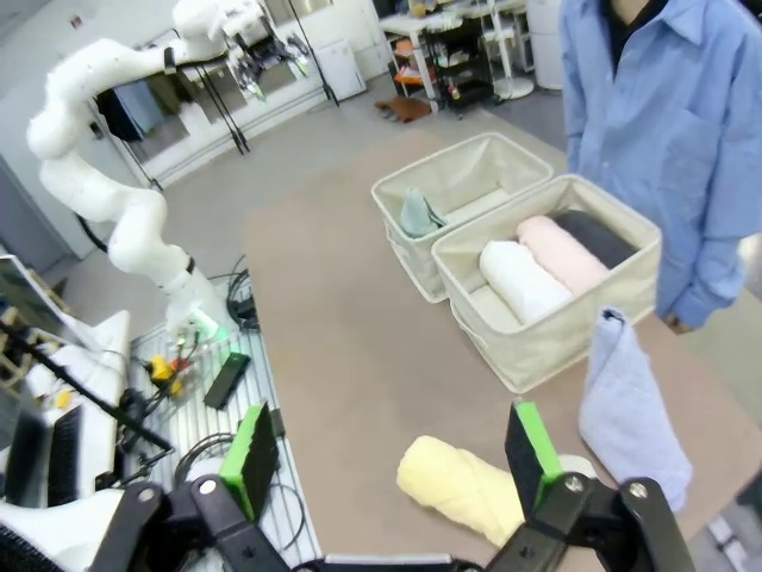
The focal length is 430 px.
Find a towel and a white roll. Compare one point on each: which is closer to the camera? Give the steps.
Towel: at (625, 426), depth ≈ 41.2 cm
White roll: at (519, 280), depth ≈ 61.5 cm
Comparison: 41.2 < 61.5
Answer: towel
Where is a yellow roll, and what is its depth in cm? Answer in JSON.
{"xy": [448, 479], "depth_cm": 46.2}
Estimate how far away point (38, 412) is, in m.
0.896
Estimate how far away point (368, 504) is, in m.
0.544
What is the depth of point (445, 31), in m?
2.643
